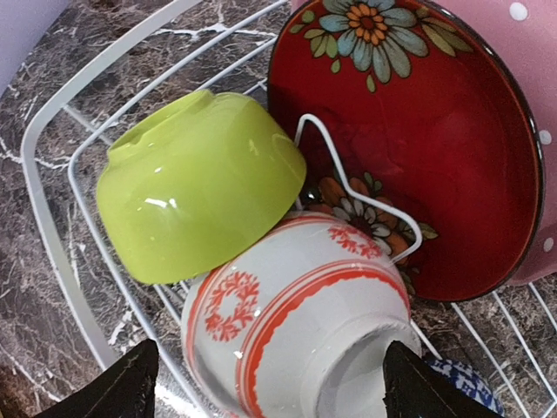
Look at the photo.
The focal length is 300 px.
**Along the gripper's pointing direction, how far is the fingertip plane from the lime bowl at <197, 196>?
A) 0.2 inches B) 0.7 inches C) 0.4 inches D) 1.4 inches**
D)

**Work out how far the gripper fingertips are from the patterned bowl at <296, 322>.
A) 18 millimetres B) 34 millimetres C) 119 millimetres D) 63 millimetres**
A)

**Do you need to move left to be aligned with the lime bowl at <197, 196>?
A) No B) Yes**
B)

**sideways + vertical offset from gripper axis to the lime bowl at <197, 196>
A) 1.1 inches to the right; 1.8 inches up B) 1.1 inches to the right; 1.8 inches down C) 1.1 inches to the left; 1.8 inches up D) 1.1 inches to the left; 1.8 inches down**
C)

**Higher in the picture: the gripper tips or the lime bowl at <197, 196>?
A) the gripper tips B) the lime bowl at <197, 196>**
B)

